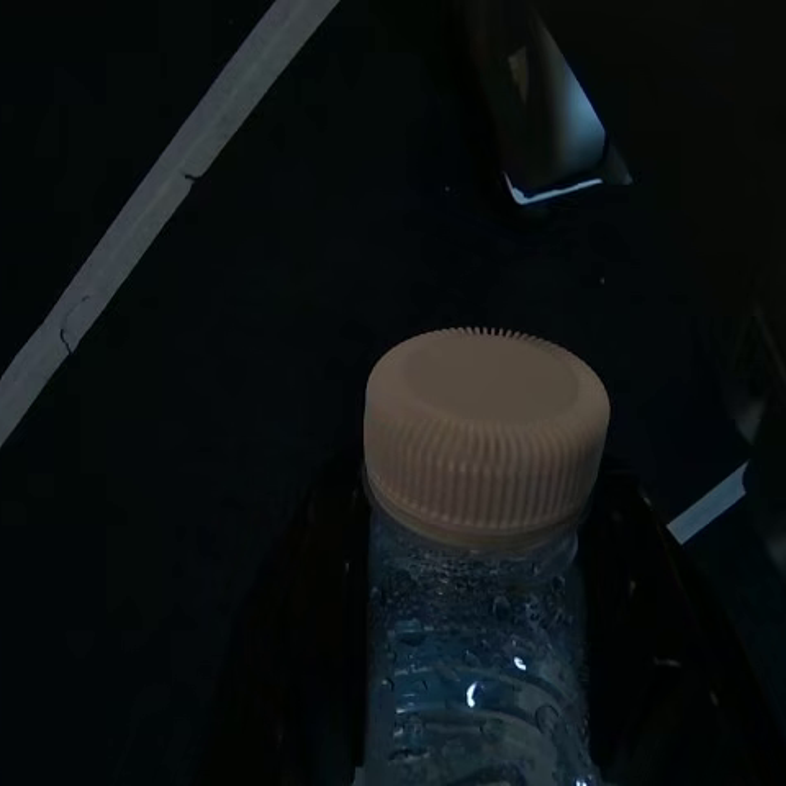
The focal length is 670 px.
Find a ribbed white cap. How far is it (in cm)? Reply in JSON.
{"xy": [483, 426], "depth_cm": 6.9}
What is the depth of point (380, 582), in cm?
7.7
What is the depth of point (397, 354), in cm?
8.1
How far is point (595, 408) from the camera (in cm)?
7.4
